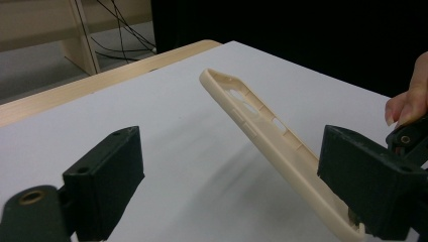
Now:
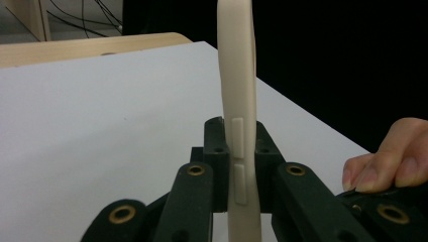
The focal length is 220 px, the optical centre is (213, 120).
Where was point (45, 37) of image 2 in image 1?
[97, 73]
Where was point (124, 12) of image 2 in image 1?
[156, 34]
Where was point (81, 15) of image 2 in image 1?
[121, 48]
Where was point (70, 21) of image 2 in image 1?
[113, 55]
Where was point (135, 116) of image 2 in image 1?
[187, 114]
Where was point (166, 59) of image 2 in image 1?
[202, 64]
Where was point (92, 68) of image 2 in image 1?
[144, 83]
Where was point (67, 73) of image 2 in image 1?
[127, 90]
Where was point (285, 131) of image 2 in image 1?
[329, 106]
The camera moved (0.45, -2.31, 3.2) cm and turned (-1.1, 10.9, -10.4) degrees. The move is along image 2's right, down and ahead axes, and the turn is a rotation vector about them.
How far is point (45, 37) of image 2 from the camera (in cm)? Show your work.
Same point in image 1: (97, 73)
Lens distortion: small
Corrected for the turn = (97, 73) rotated by (1.1, -10.9, 10.4) degrees = (49, 35)
Disparity in x = 49 - 45 = 4 px, too small to triangulate
Depth ~ 136.7 cm
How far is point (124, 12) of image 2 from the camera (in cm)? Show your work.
Same point in image 1: (156, 34)
Lens distortion: small
Corrected for the turn = (156, 34) rotated by (1.1, -10.9, 10.4) degrees = (127, 10)
Disparity in x = 127 - 124 = 3 px, too small to triangulate
Depth ~ 130.2 cm
